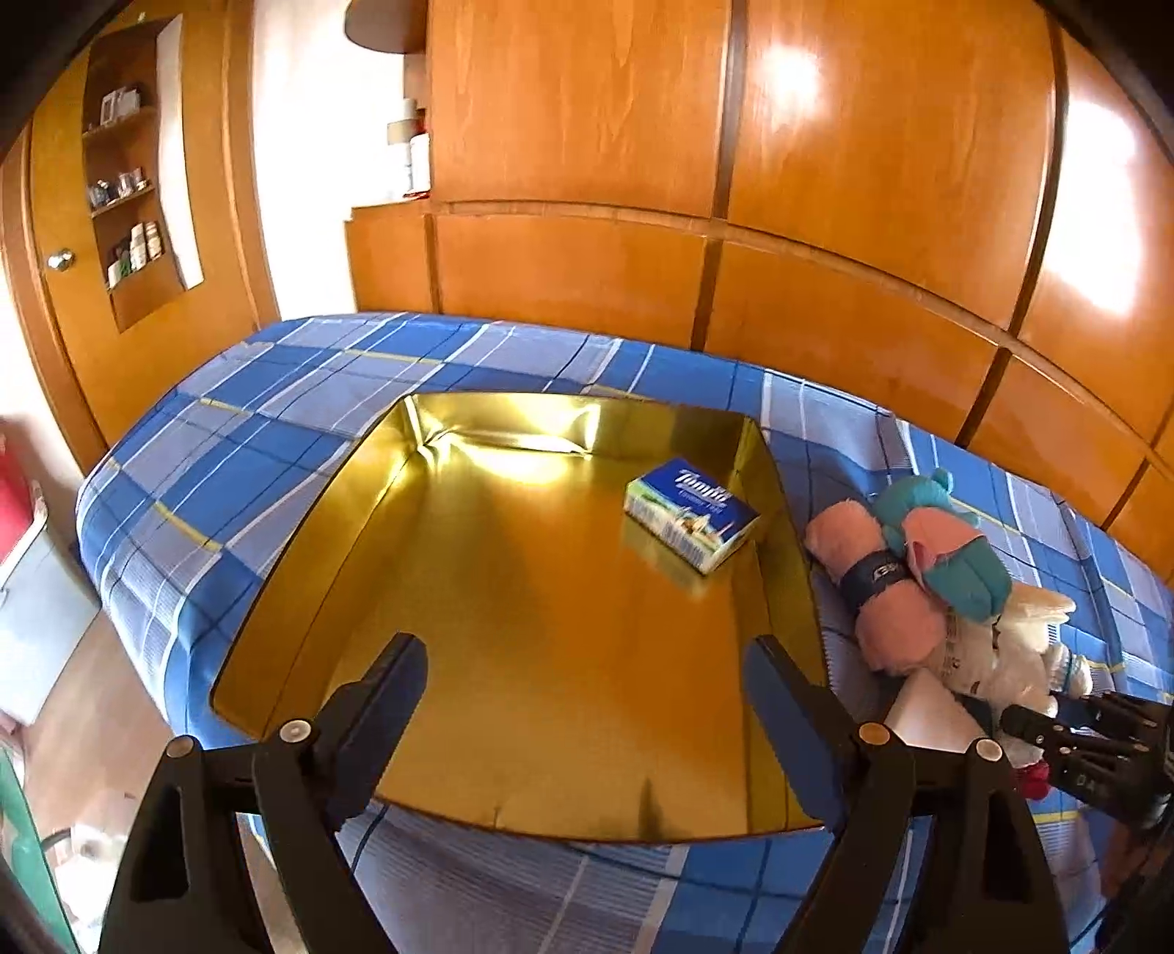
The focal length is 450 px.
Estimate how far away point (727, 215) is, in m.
0.391
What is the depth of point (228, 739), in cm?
16.8
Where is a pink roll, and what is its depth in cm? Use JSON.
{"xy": [879, 608], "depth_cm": 21.6}
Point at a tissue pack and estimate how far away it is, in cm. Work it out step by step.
Position in the image: (690, 514)
Endpoints: (643, 474), (736, 549)
Span in the image = √((736 − 643)² + (549 − 474)²) = 119 px
Actual span ≈ 7.5 cm
Distance from the camera = focal length × actual span ÷ span in the image = 450 × 7.5 ÷ 119 = 28.4 cm
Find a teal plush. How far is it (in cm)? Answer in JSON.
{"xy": [954, 564], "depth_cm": 19.0}
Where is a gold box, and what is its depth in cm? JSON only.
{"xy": [512, 623], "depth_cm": 24.3}
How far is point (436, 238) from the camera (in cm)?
52.2
